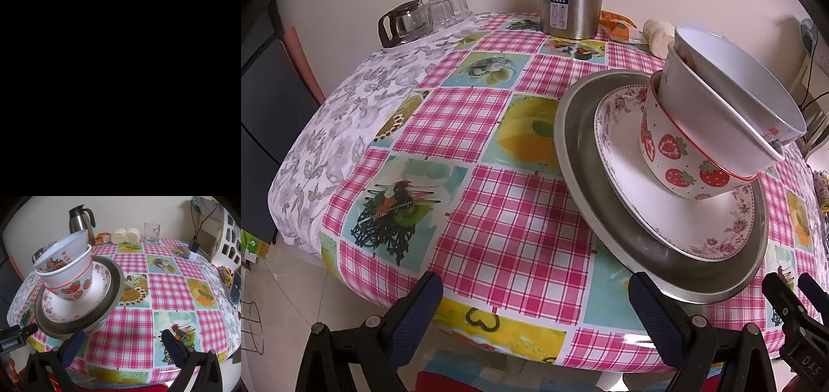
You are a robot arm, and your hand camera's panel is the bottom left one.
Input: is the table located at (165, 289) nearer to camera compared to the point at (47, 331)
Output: No.
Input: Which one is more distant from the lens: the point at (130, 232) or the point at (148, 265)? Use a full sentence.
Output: Given the point at (130, 232) and the point at (148, 265), the farther one from the lens is the point at (130, 232).
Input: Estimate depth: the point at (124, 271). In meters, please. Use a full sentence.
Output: The camera is separated from the point at (124, 271) by 0.274 meters.
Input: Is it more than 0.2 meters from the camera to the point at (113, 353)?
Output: No.
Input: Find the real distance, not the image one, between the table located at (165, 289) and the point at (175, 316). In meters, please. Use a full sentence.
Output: The distance of the table located at (165, 289) from the point at (175, 316) is about 0.079 meters.
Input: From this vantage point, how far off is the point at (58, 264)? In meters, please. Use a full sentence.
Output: In this image, the depth of the point at (58, 264) is roughly 0.096 meters.
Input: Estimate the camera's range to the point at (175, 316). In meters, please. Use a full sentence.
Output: Seen from the camera, the point at (175, 316) lies at a depth of 0.181 meters.
